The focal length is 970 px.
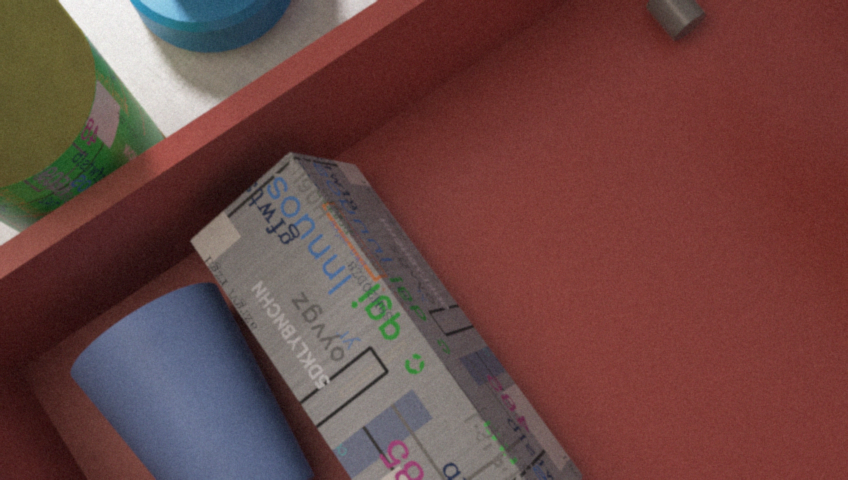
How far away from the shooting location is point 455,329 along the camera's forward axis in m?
0.469

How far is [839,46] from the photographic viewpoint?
0.560m

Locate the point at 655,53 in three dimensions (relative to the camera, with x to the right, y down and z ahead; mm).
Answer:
(134, -108, 560)

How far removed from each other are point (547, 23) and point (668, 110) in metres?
0.086

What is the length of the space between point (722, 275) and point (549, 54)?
159mm

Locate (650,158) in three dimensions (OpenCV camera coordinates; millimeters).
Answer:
(127, -46, 545)

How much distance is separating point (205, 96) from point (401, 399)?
23.2cm

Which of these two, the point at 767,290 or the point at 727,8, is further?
the point at 727,8

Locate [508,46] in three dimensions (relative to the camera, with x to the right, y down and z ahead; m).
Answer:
(0.049, -0.112, 0.561)

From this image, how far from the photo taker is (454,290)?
528 millimetres

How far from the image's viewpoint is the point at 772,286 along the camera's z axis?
1.732ft

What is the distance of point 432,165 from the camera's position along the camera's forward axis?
1.787 ft

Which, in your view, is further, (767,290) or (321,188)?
(767,290)

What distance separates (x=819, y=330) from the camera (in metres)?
0.522

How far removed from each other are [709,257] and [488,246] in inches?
4.77

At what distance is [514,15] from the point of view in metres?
0.531

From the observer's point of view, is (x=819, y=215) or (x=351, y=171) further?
(x=819, y=215)

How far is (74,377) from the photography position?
0.461 meters

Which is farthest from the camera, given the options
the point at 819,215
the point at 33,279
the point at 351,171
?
the point at 819,215

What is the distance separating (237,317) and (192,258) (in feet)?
0.137

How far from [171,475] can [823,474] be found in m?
0.330

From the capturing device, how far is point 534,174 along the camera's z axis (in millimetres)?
543

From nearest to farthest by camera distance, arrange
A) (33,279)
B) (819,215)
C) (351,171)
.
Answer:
(33,279), (351,171), (819,215)
